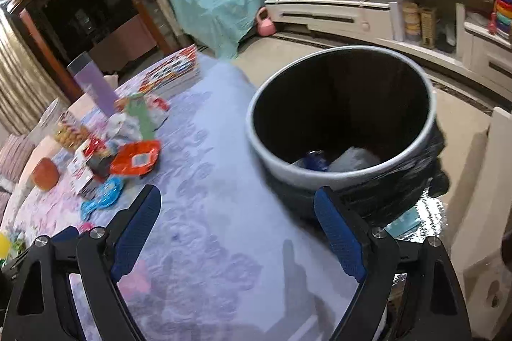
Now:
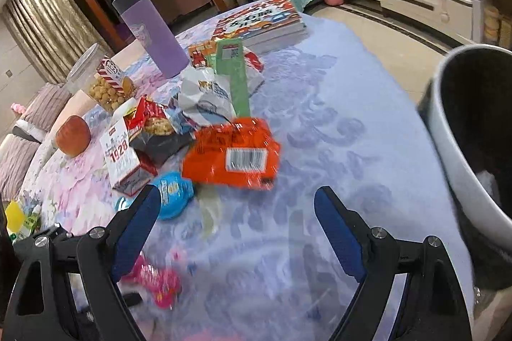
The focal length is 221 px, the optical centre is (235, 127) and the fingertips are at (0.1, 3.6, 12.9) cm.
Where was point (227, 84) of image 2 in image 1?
[137, 121]
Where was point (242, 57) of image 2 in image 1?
[146, 103]
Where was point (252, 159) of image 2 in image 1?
[143, 159]
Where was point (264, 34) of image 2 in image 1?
[171, 82]
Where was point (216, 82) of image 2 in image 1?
[129, 120]
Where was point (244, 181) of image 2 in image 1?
[140, 171]
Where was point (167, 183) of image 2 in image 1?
[108, 184]
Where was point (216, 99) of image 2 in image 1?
[128, 130]
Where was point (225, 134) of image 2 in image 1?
[132, 148]
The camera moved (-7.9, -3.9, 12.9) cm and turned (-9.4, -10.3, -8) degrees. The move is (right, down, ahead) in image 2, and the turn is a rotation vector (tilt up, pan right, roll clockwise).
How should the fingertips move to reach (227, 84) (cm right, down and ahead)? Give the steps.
In image 1: (137, 121)
Lens distortion: too large to triangulate
Estimated depth: about 19.7 cm
Right of the camera = (x - centre x) * depth / focal length = (227 - 235) * 19.7 / 221 = -0.7 cm
Down from the camera = (y - centre y) * depth / focal length = (84 - 127) * 19.7 / 221 = -3.8 cm
Offset = (right, down, depth) - fingertips = (-0.7, -3.8, 19.7) - (0.1, 3.6, 12.9) = (-0.8, -7.4, 6.8) cm
Between the fingers? no
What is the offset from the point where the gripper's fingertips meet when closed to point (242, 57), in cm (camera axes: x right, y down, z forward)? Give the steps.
In image 1: (146, 103)
Lens distortion: too large to triangulate
Estimated depth: about 20.9 cm
Right of the camera: about 0.7 cm
Down from the camera: about -6.9 cm
Offset = (right, down, depth) - fingertips = (0.7, -6.9, 20.9) - (0.1, 3.6, 12.9) = (0.6, -10.5, 8.0) cm
Between the fingers? no
